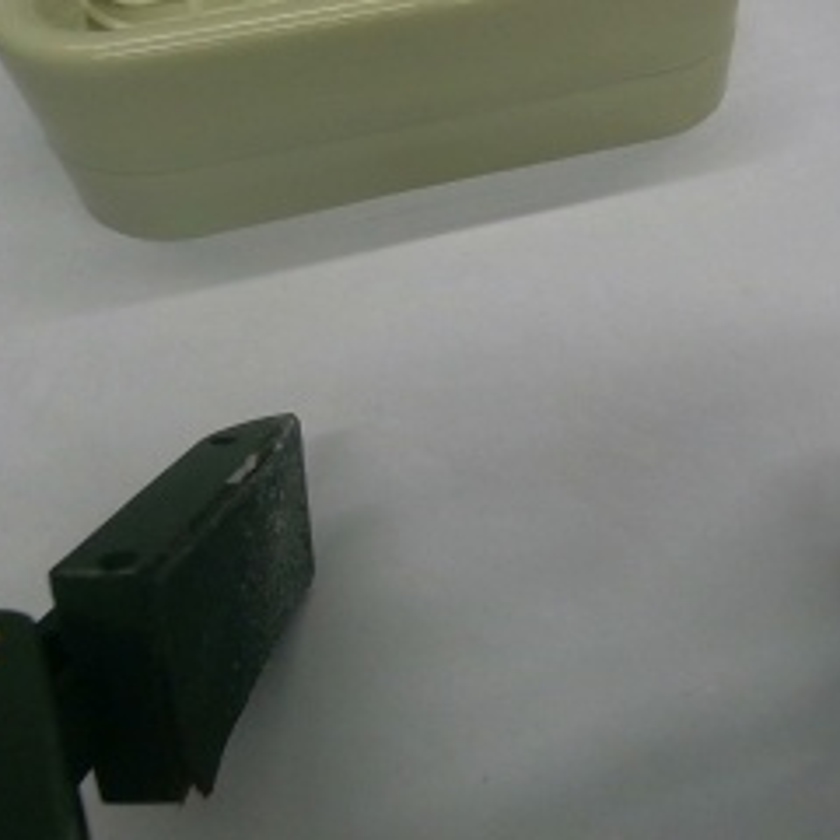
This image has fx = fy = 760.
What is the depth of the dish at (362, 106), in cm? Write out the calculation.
True size ≈ 11.0 cm
Opposite edges: (40, 119), (701, 119)
Size in pixels = 701 − 40 = 661 px
Distance from the camera = focal length × true size / size in pixels = 760 × 11.0 / 661 = 12.6 cm
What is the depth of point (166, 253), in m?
0.13
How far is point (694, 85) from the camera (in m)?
0.13
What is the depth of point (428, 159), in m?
0.13
